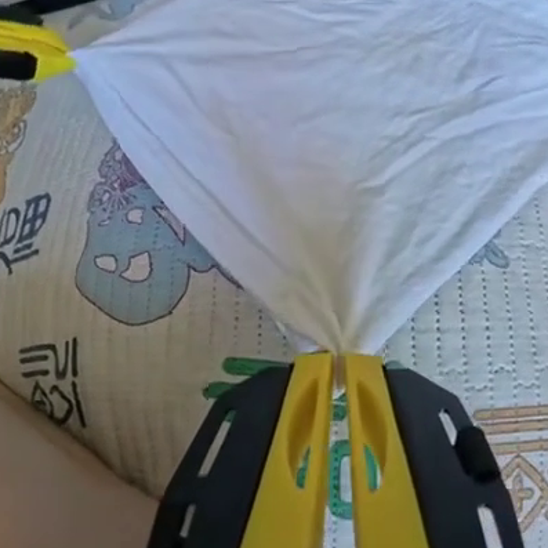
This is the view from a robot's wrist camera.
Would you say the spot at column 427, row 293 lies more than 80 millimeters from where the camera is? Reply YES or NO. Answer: YES.
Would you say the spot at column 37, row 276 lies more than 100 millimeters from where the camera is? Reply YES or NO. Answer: YES.
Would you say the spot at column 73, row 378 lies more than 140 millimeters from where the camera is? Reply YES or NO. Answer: YES.
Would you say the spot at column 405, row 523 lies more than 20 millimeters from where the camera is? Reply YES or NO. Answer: YES.
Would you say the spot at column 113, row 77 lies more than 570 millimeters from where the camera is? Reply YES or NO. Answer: NO.
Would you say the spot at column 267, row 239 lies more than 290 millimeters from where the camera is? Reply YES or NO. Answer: NO.
